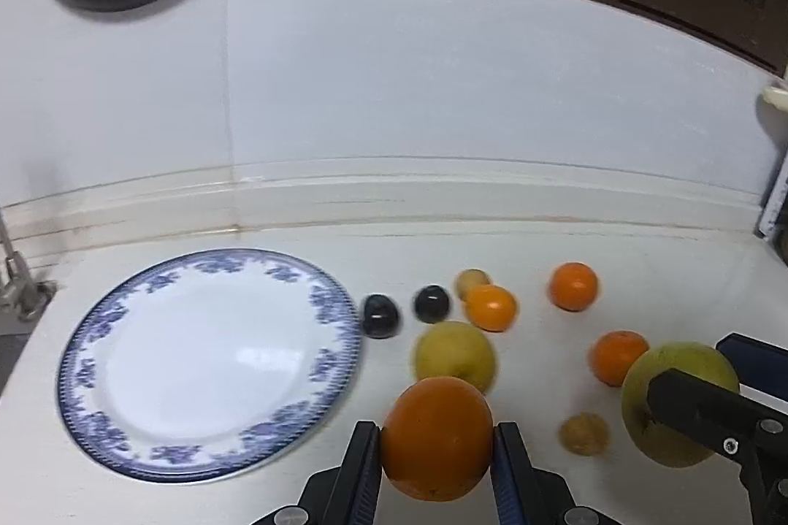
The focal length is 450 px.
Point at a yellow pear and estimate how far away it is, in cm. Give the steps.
Pixel: (453, 353)
Edges: (414, 346), (498, 363)
Span in pixels = sqrt((498 - 414)^2 + (363 - 346)^2) = 86 px
Physical span ≈ 4.9 cm
Depth = focal length * physical span / span in pixels = 450 * 4.9 / 86 = 25.6 cm
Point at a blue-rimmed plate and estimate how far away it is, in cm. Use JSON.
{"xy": [207, 353], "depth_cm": 27.5}
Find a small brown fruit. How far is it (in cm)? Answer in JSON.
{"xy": [582, 432], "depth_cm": 23.7}
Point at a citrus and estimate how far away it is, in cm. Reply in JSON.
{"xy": [692, 361], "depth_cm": 14.8}
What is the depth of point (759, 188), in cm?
53.5
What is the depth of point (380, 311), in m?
0.298
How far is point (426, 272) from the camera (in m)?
0.379
